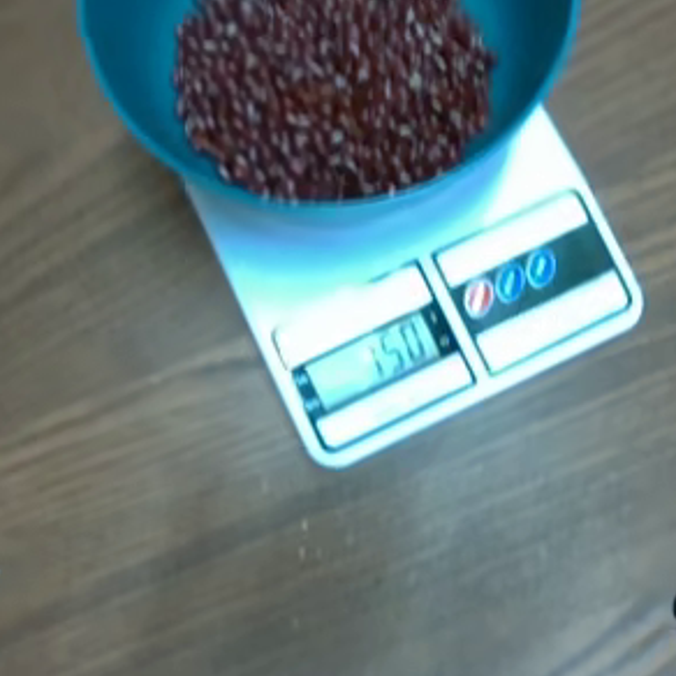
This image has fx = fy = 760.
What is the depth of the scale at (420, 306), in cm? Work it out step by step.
True size ≈ 15.3 cm
Edge pixels: (253, 334), (583, 176)
Size in the image = √((583 − 253)² + (334 − 176)²) = 366 px
Depth = focal length × true size ÷ size in the image = 760 × 15.3 ÷ 366 = 31.8 cm
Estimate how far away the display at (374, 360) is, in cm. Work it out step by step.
True size ≈ 5.3 cm
Edge pixels: (315, 390), (431, 332)
Size in the image = √((431 − 315)² + (390 − 332)²) = 130 px
Depth = focal length × true size ÷ size in the image = 760 × 5.3 ÷ 130 = 31.0 cm
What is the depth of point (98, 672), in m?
0.303
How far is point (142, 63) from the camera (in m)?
0.286
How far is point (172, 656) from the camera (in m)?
0.303
